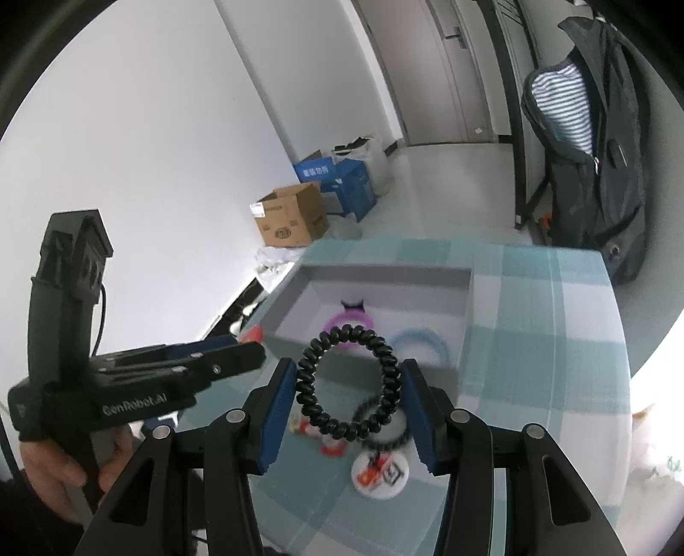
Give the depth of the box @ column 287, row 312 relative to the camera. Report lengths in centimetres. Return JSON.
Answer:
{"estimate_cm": 27.0}
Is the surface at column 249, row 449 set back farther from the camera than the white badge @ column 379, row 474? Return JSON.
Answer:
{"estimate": false}
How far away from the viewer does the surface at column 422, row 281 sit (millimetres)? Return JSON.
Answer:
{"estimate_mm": 230}
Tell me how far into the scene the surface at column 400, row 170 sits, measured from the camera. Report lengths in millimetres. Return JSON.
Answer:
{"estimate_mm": 1723}
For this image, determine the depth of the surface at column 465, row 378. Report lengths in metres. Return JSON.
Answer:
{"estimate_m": 0.196}
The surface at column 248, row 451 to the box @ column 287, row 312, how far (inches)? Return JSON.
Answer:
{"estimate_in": 8.3}
